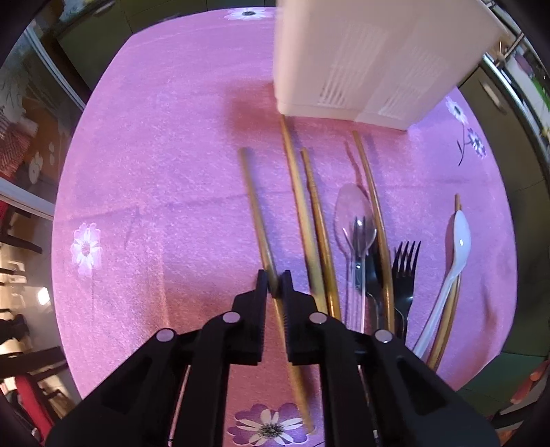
Looking at this photo, what's the depth of the spot at [295, 84]? Give it in centimeters. Just the number. Answer: 11.8
How far back from the lens is the white slotted utensil holder @ [361, 62]? Give it in centimeters. Just the number. Answer: 9.2
Under 30 centimetres from the camera, the spot at [425, 223]? (yes/no) Answer: Yes
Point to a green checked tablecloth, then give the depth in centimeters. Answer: Not in this picture
Compare the depth of the spot at [301, 78] and the black fork @ [406, 265]. Which is farther? Answer: black fork @ [406, 265]
Which object, the pink tablecloth @ [155, 155] or the spot at [237, 347], has more distance to the camera? Answer: pink tablecloth @ [155, 155]
